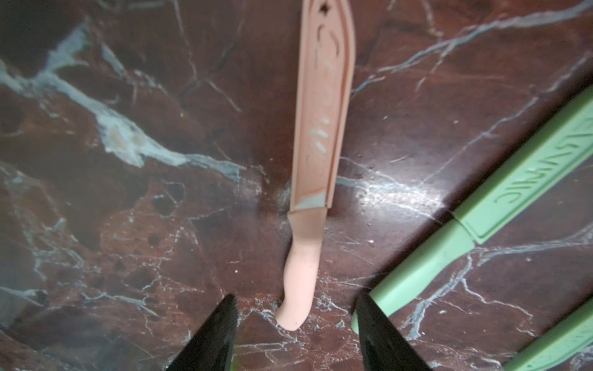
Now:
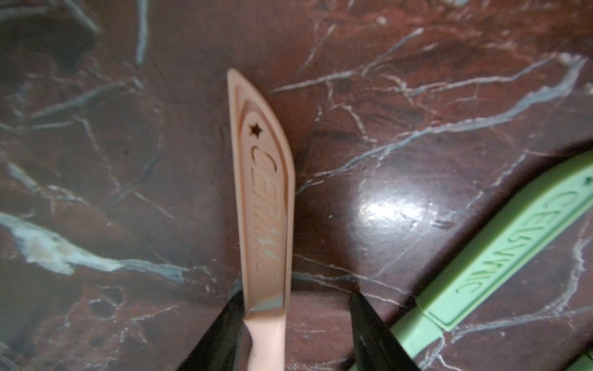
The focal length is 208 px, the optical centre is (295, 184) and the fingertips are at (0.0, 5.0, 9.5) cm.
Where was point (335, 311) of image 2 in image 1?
[373, 222]
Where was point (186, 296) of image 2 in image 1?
[239, 196]
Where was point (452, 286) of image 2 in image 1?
[492, 194]
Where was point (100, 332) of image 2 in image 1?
[158, 230]
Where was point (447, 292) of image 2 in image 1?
[487, 200]
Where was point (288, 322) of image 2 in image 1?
[328, 232]
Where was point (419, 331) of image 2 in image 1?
[453, 241]
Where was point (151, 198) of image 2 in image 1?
[223, 89]
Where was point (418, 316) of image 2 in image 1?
[454, 225]
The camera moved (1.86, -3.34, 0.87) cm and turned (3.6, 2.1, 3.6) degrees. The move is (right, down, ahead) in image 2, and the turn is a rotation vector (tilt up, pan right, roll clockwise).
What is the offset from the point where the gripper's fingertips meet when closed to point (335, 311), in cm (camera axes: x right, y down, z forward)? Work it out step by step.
Same point in image 1: (373, 222)
Lens distortion: small
Without the rotation = (373, 222) rotated by (-3.6, -2.1, -3.6) degrees = (368, 230)
Parallax in y = 230 − 311 = -81 px
Pixels from centre = 230 − 184 = 46 px
Depth = (focal length × move down − pixels from centre × move ahead) / parallax = (208 × (-3.34) − 46 × 0.87) / (-81) = (-694.72 − 40.02) / (-81) = -734.74 / (-81) = 9.1 cm
Right of the camera ≈ 1.7 cm
Down from the camera ≈ 5.2 cm
Offset = (right, down, depth) − fingertips = (1.7, 5.2, 9.1) − (0.0, 5.0, 9.5) = (1.7, 0.2, -0.4) cm
Is that point where the fingertips would close? yes
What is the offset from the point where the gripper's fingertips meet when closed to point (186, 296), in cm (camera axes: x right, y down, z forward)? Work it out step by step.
Same point in image 1: (239, 196)
Lens distortion: small
Without the rotation = (239, 196) rotated by (-3.6, -2.1, -3.6) degrees = (232, 213)
Parallax in y = 213 − 296 = -83 px
Pixels from centre = 213 − 184 = 29 px
Depth = (focal length × move down − pixels from centre × move ahead) / parallax = (208 × (-3.34) − 29 × 0.87) / (-83) = (-694.72 − 25.23) / (-83) = -719.95 / (-83) = 8.7 cm
Right of the camera ≈ -4.6 cm
Down from the camera ≈ 4.4 cm
Offset = (right, down, depth) − fingertips = (-4.6, 4.4, 8.7) − (0.0, 5.0, 9.5) = (-4.6, -0.6, -0.8) cm
Is that point where the fingertips would close? maybe
